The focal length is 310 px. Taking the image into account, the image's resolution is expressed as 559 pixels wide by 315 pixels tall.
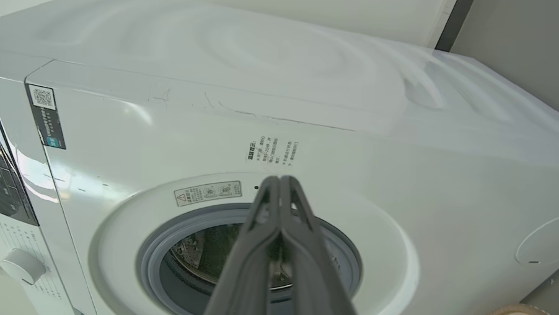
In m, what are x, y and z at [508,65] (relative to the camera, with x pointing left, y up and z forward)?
(-0.490, 0.197, 0.651)

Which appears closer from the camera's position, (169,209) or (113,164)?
(113,164)

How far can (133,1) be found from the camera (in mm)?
553

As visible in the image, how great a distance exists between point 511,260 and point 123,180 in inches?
20.77

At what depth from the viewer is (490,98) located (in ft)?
1.641

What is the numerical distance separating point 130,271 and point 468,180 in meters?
0.471

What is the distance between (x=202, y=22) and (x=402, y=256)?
49.0 cm

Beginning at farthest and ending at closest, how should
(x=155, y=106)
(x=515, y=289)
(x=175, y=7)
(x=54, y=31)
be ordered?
(x=175, y=7)
(x=515, y=289)
(x=54, y=31)
(x=155, y=106)

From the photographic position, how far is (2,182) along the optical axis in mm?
336

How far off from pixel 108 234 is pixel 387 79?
1.491 ft

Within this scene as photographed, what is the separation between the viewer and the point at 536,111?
1.619ft

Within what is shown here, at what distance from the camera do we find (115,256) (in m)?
0.423

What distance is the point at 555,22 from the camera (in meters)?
0.552

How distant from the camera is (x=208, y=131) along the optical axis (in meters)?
0.292

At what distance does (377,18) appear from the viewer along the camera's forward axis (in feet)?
2.690

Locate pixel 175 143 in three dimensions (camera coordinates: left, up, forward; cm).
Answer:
(10.2, 1.4, 29.8)

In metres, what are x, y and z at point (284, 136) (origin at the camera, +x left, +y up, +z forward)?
(-0.004, 0.021, 0.297)

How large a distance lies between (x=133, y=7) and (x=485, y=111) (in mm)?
578

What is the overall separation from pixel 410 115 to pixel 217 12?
0.437 m

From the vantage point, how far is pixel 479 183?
341 millimetres

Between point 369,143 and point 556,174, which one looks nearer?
point 369,143

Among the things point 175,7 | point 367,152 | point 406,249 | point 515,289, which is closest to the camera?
point 367,152

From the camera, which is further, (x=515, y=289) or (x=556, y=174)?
(x=515, y=289)
